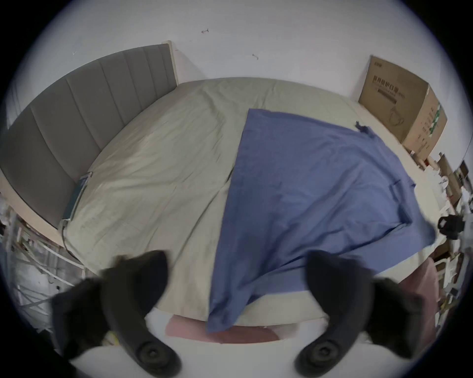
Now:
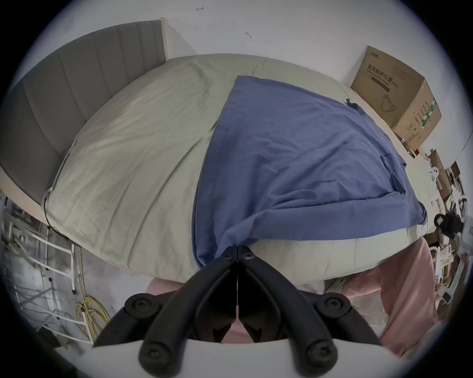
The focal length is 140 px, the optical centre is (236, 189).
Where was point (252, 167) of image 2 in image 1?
[266, 224]
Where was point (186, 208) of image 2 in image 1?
[208, 264]
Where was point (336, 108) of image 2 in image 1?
[346, 137]
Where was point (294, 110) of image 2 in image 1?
[306, 149]
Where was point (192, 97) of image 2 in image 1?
[206, 137]
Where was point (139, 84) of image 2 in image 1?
[152, 114]
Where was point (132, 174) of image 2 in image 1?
[154, 226]
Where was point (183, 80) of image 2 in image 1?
[195, 114]
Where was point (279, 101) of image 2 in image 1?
[291, 139]
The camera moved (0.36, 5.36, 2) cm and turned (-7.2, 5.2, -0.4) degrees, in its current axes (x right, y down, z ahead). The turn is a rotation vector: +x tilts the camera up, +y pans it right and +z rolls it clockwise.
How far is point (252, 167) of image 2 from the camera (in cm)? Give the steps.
Same point in image 1: (266, 224)
Lens distortion: small
With the camera's turn undone = (266, 224) rotated by (7.2, -5.2, 0.4) degrees = (252, 206)
Parallax in y = 206 − 167 = 39 px
Pixels from centre = 206 − 189 = 17 px
Depth = (focal length × move down − pixels from centre × move ahead) / parallax = (140 × 5.36 − 17 × 2) / 39 = (750.4 − 34) / 39 = 716.4 / 39 = 18.4 cm
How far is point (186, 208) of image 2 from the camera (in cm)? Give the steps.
Same point in image 1: (208, 264)
Lens distortion: too large to triangulate
Estimated depth ≈ 14.8 cm
